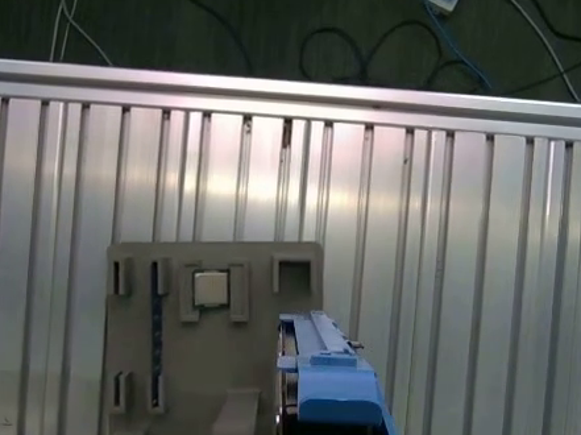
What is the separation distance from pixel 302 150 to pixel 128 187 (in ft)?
0.573

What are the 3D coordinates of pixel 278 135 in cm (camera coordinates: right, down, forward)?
(-1.2, -8.0, 52.3)

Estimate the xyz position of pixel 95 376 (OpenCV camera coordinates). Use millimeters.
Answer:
(-192, 156, 499)

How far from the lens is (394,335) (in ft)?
1.667

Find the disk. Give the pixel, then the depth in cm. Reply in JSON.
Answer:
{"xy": [330, 429], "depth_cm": 11.4}

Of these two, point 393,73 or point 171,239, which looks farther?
point 393,73

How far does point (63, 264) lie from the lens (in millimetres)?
509

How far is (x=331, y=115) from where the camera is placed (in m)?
0.524

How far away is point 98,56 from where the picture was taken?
139.4cm

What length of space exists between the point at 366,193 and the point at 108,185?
0.254 meters

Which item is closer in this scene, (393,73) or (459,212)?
(459,212)

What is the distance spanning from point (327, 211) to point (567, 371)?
286 millimetres

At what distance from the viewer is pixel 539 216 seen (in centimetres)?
51.9

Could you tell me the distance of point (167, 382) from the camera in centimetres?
49.2

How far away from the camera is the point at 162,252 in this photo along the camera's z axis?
0.501 metres

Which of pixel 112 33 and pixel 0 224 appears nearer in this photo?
pixel 0 224

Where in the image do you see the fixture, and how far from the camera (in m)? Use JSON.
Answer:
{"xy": [211, 336], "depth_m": 0.496}

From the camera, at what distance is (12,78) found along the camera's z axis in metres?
0.524

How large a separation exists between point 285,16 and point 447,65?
44.0 centimetres
